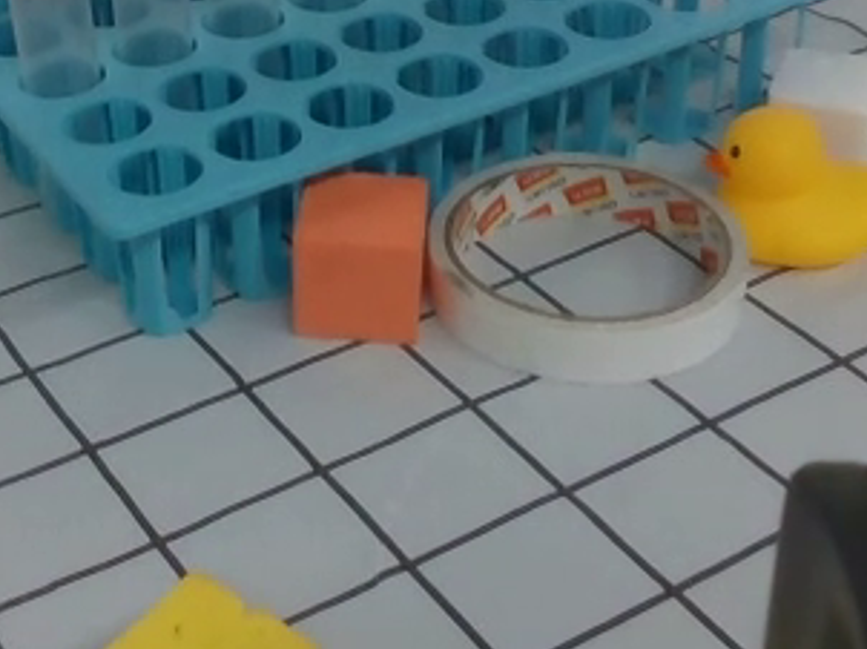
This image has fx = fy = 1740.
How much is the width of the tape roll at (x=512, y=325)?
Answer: 3.6 inches
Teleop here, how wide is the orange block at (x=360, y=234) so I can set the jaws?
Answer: 1.5 inches
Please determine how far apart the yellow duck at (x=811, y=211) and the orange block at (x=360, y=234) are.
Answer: 5.5 inches
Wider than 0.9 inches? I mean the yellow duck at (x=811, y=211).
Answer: yes
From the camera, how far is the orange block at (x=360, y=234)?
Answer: 19.3 inches
